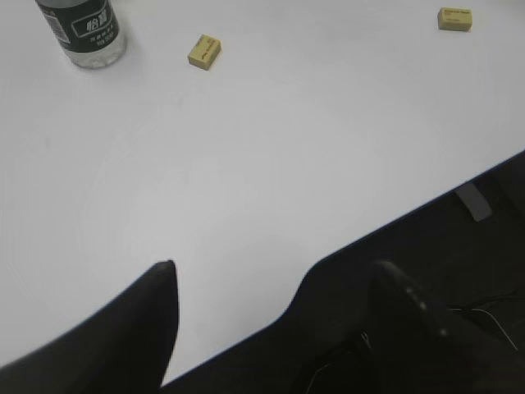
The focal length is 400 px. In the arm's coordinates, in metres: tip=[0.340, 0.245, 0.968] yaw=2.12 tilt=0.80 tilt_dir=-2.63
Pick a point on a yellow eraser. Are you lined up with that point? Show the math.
Yellow eraser: pixel (207, 48)
Spot straight below the gripper: (257, 342)
Offset right in the image ≈ -0.053 m
Offset up in the image ≈ 0.272 m
Image right, in the arm's axes = (cos(yaw), sin(yaw)) = (cos(2.12), sin(2.12)) = (-0.522, 0.853)
Image up, in the arm's axes = (-sin(yaw), cos(yaw)) = (-0.853, -0.522)
Move = offset right × image right + offset up × image up = -0.053 × (-0.522, 0.853) + 0.272 × (-0.853, -0.522) = (-0.204, -0.187) m
Goal = tip + move = (0.340, 0.245) + (-0.204, -0.187) = (0.136, 0.058) m
Length of the move = √((-0.204)² + (-0.187)²) = 0.277 m
Lined up (within 0.02 m)? 0.277 ≥ 0.02, so no
